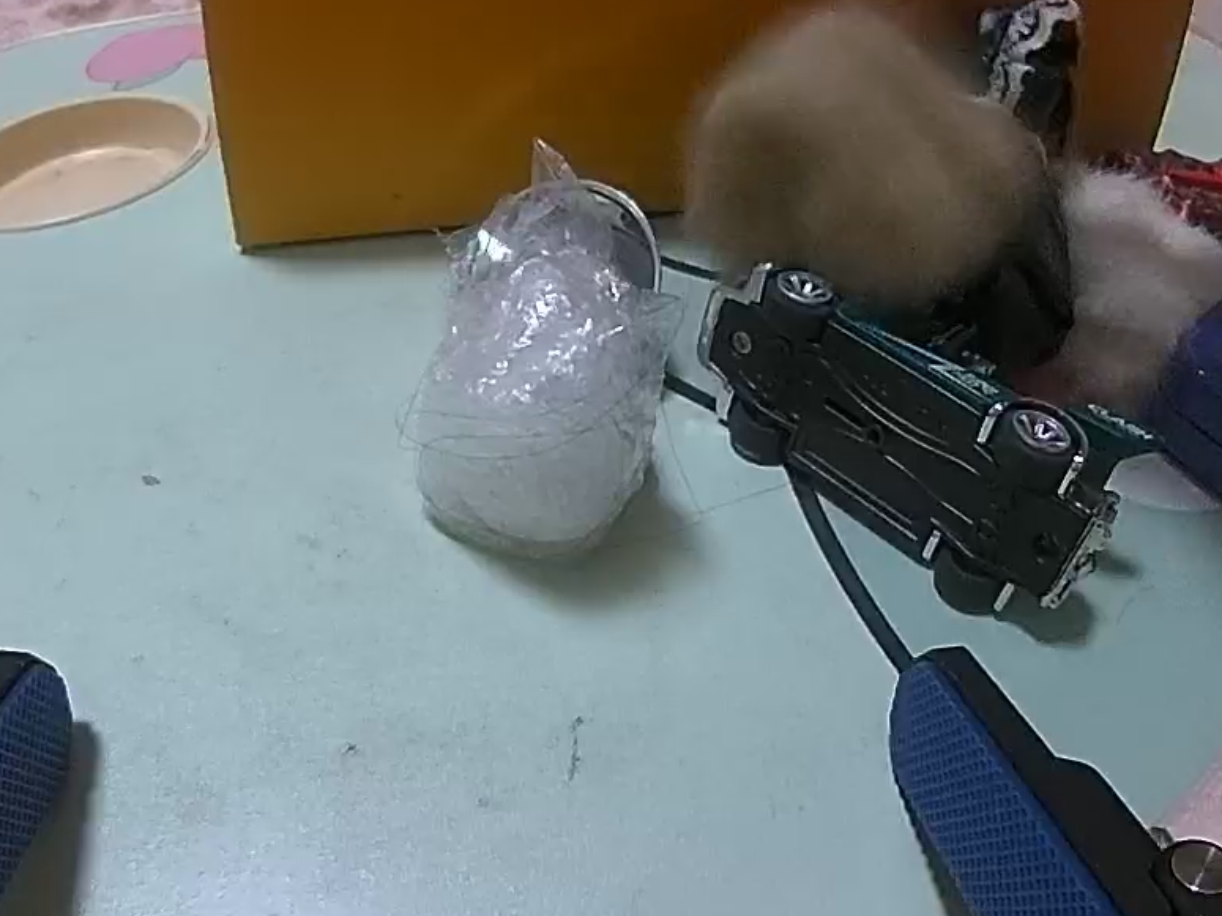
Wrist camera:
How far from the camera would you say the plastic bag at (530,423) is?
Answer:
11.7 cm.
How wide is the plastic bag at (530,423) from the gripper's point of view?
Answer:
2.8 cm.
